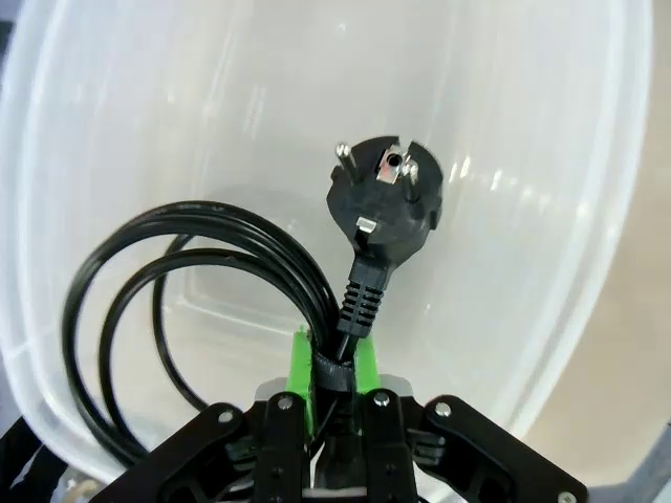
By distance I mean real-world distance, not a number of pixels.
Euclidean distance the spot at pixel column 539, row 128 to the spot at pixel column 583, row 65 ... 6.4 cm
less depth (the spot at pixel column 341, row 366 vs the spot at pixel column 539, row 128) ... The spot at pixel column 341, row 366
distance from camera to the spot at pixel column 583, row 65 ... 19.5 cm
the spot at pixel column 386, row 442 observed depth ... 8.7 cm
